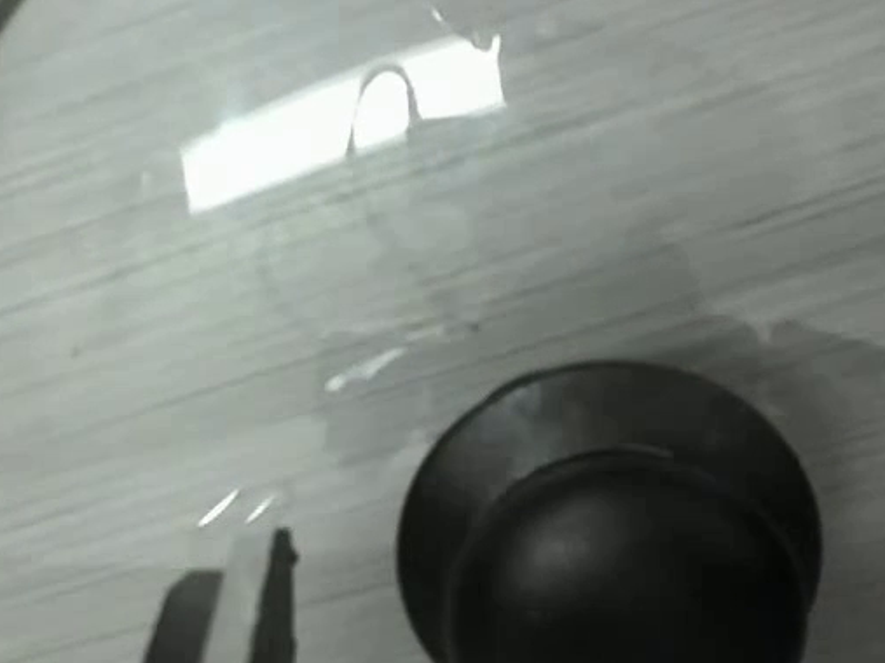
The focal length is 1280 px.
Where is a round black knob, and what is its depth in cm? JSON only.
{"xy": [608, 545], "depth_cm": 15.8}
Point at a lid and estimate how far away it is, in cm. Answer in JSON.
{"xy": [817, 109], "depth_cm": 19.0}
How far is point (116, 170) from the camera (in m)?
0.20
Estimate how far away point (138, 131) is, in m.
0.20
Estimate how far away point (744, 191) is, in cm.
19.5
